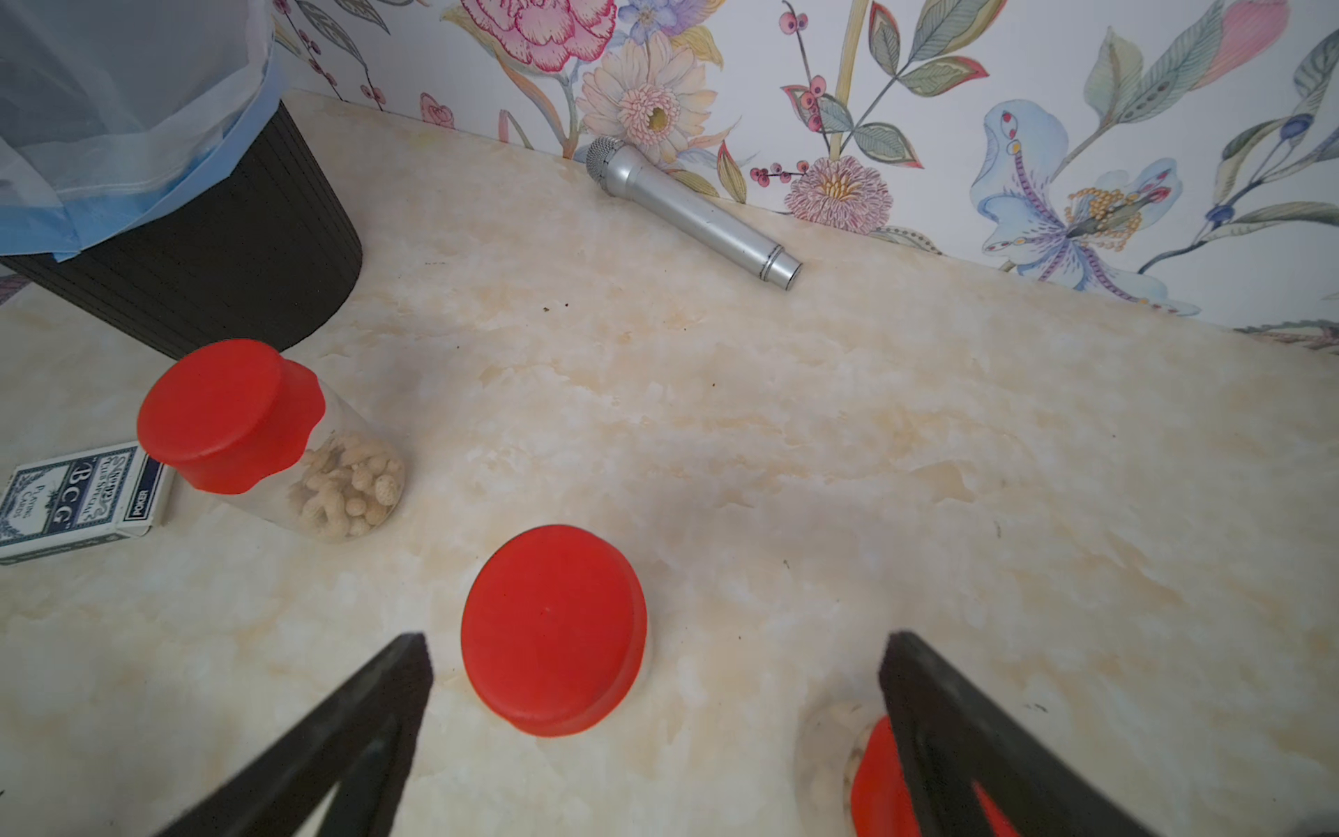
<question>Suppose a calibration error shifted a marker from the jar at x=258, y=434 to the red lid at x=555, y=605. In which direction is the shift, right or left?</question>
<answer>right</answer>
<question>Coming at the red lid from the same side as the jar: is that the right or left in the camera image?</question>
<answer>left</answer>
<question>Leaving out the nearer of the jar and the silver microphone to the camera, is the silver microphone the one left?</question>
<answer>yes</answer>
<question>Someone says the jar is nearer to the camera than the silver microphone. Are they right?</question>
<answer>yes</answer>
